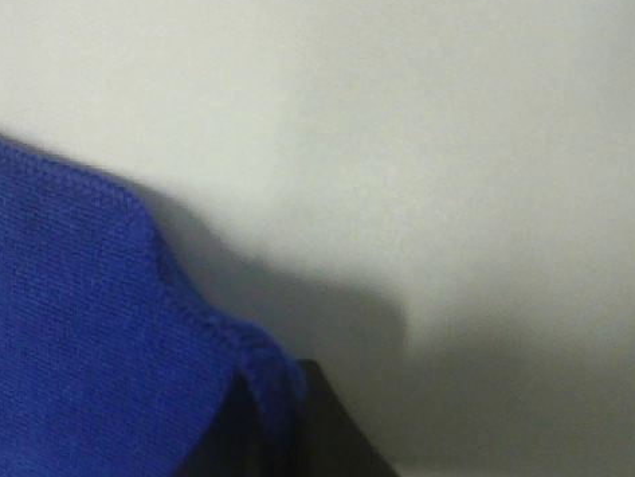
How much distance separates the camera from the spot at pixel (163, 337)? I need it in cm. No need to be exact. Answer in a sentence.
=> Relative to the camera, the spot at pixel (163, 337) sits at a depth of 14 centimeters.
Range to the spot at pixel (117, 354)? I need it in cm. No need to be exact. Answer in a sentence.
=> Looking through the camera, the spot at pixel (117, 354) is about 14 centimeters away.
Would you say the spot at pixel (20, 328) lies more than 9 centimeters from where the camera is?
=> yes
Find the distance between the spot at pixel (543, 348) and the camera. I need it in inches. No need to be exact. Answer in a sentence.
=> Measured from the camera, the spot at pixel (543, 348) is 5 inches away.
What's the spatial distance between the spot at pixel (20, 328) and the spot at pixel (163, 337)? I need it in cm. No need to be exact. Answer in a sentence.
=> A straight line from the spot at pixel (20, 328) to the spot at pixel (163, 337) would be 4 centimeters long.
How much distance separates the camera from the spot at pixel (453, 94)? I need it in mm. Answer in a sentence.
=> In camera coordinates, the spot at pixel (453, 94) has a depth of 113 millimeters.
